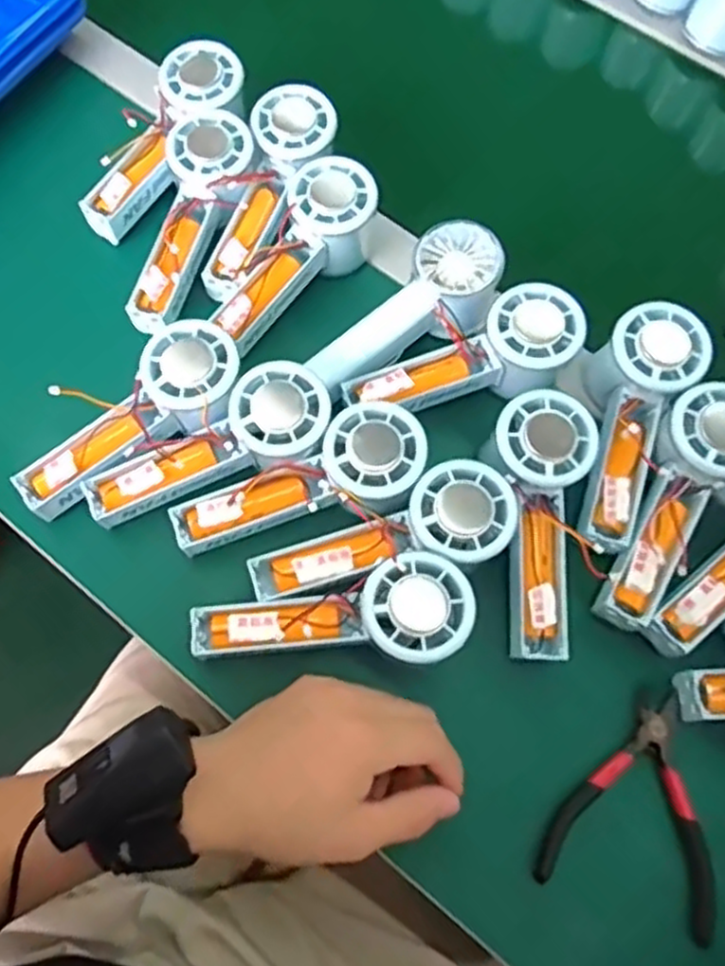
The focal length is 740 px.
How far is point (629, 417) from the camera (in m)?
0.43
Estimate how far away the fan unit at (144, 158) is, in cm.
51.3
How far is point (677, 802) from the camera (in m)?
0.40
